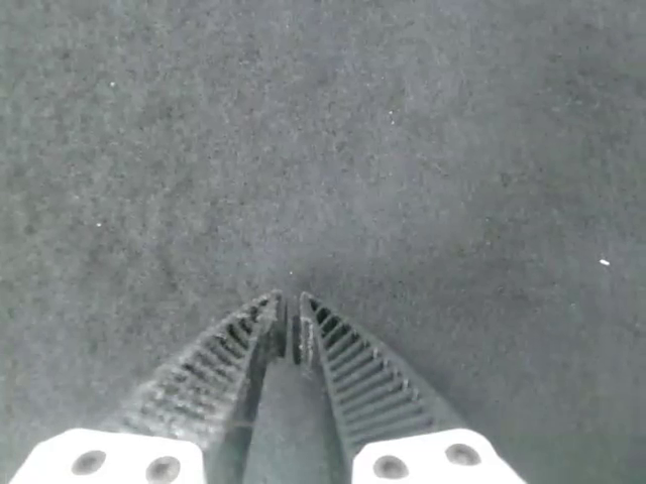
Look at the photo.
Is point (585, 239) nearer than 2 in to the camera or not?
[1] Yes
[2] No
2
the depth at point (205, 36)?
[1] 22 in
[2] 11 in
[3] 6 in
3
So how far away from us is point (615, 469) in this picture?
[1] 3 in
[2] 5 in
2
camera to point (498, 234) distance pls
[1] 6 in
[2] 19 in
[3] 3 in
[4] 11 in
1
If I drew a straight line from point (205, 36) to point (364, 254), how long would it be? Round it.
3 in
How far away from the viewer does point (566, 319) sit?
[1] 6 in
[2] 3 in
1
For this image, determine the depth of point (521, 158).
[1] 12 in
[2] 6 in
2
